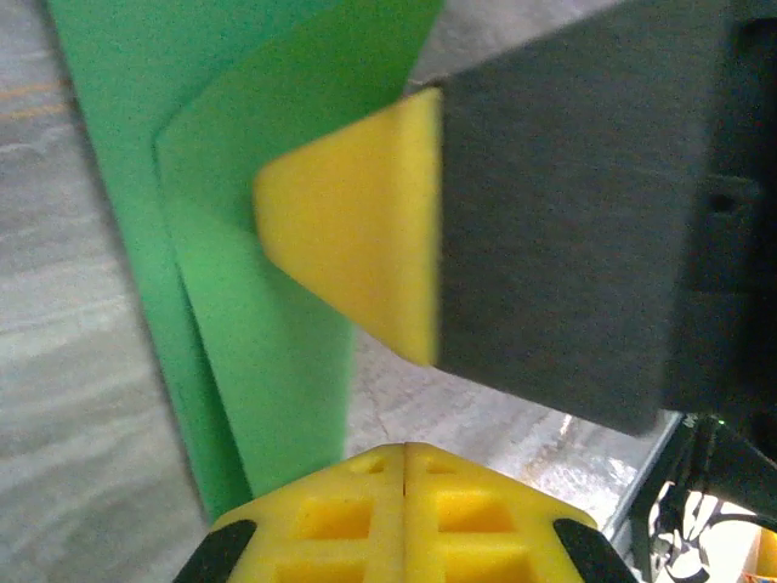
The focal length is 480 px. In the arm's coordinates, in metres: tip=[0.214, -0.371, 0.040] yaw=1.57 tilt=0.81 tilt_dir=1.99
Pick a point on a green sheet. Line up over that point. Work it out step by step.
Green sheet: at (255, 361)
Where the gripper would land: (331, 433)
Gap right in the image ≈ -0.019 m
Gap up in the image ≈ 0.021 m
Image right, in the arm's axes = (cos(yaw), sin(yaw)) = (cos(1.57), sin(1.57)) = (0.001, 1.000)
Image up, in the arm's axes = (-sin(yaw), cos(yaw)) = (-1.000, 0.001)
Move = gap right × image right + gap up × image up = -0.019 × (0.001, 1.000) + 0.021 × (-1.000, 0.001) = (-0.021, -0.019) m
Target = tip + move = (0.214, -0.371) + (-0.021, -0.019) = (0.193, -0.390) m
Distance to move = √((-0.021)² + (-0.019)²) = 0.028 m
Already lined up (within 0.02 m)? 0.028 ≥ 0.02, so no
